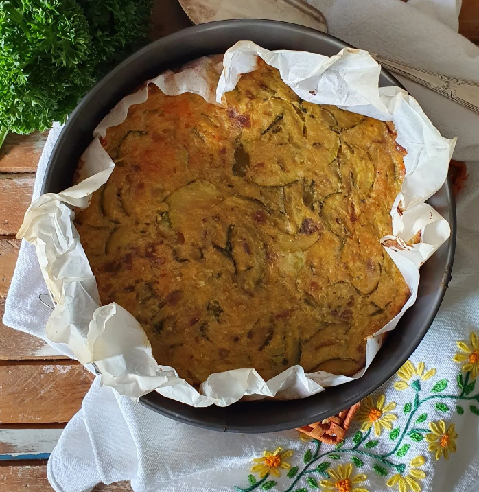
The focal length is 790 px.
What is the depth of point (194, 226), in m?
0.505
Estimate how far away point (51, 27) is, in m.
0.455
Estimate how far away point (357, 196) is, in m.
0.505
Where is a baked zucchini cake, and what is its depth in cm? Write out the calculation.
Position in the image: (248, 230)
Endpoints: (78, 178), (402, 277)
Apparent size = √((402 - 78)² + (277 - 178)²) = 339 px
True size ≈ 21.7 cm
Distance = focal length × true size / apparent size = 790 × 21.7 / 339 = 50.6 cm
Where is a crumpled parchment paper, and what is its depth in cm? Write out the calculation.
Position in the image: (213, 82)
Endpoints: (51, 340), (418, 106)
Apparent size = √((418 - 51)² + (340 - 106)²) = 435 px
True size ≈ 25.8 cm
Distance = focal length × true size / apparent size = 790 × 25.8 / 435 = 46.9 cm
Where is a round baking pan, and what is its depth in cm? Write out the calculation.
Position in the image: (220, 43)
Endpoints: (152, 43), (357, 400)
Apparent size = √((357 - 152)² + (400 - 43)²) = 412 px
True size ≈ 25.4 cm
Distance = focal length × true size / apparent size = 790 × 25.4 / 412 = 48.7 cm
